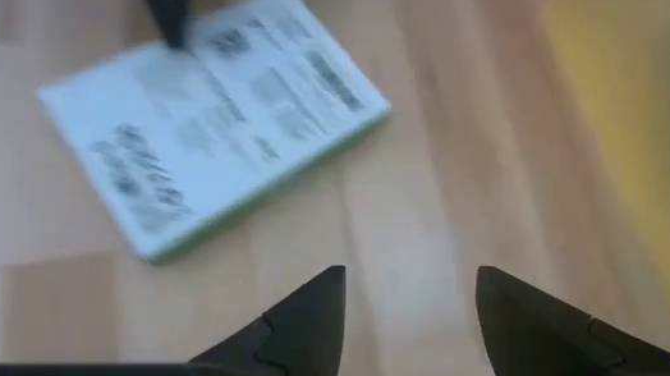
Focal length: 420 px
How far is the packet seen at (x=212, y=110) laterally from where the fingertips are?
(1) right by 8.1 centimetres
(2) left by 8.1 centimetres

2

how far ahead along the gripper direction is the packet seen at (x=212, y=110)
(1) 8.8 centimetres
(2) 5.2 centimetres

1

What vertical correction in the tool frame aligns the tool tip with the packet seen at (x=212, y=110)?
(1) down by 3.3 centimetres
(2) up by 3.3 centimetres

2

